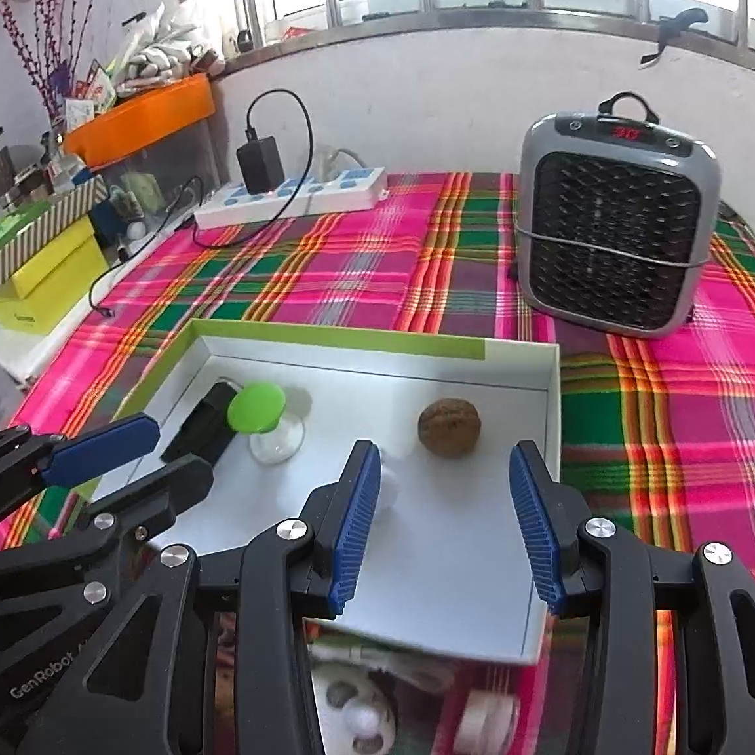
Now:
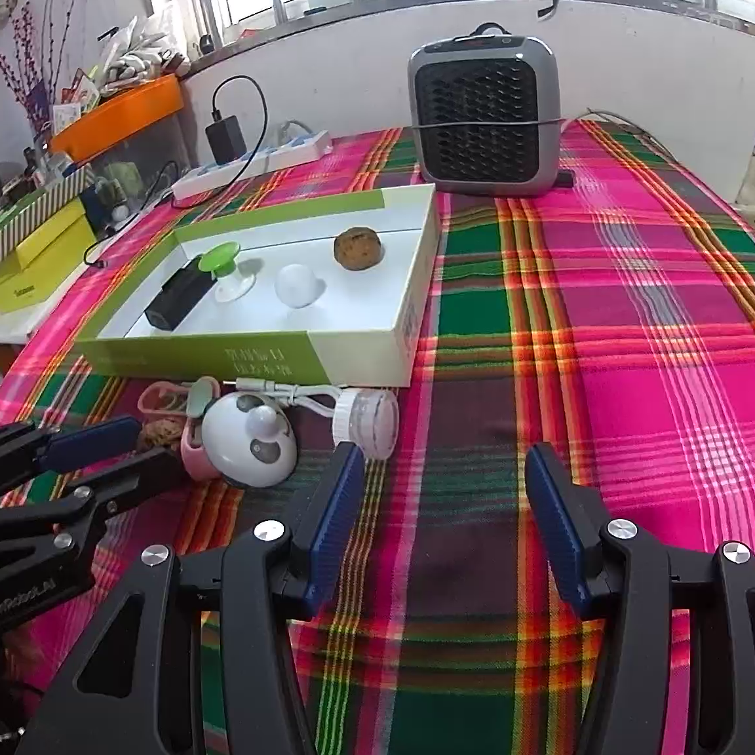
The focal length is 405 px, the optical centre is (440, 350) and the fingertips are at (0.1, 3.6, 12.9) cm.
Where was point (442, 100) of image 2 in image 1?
[570, 206]
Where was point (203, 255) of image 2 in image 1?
[236, 392]
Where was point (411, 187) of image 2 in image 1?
[524, 341]
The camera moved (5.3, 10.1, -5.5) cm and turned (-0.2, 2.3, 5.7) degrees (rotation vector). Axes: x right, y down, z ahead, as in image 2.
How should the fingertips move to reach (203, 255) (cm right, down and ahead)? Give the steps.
In image 1: (236, 392)
Lens distortion: too large to triangulate
Depth ~ 24.3 cm
Right of the camera ~ -16.6 cm
Down from the camera ~ -6.7 cm
Offset = (right, down, depth) - fingertips = (-16.6, -6.7, 24.3) - (0.1, 3.6, 12.9) = (-16.7, -10.3, 11.4) cm
Would closing now pinch that exact spot? no
